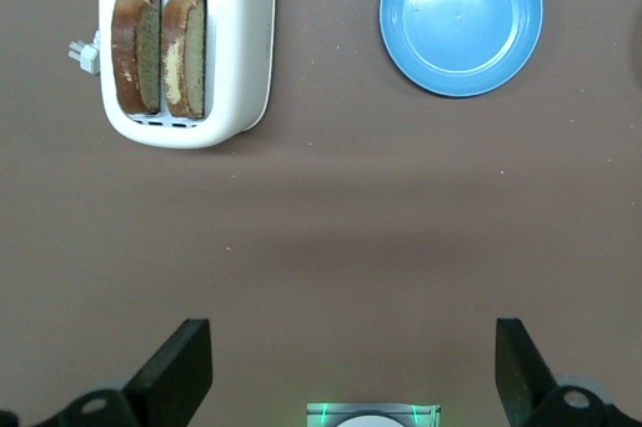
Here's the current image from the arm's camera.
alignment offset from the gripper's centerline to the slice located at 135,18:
7.6 inches left, 5.7 inches up
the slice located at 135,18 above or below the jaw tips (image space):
above
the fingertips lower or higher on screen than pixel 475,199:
lower
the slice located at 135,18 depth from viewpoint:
15.3 inches
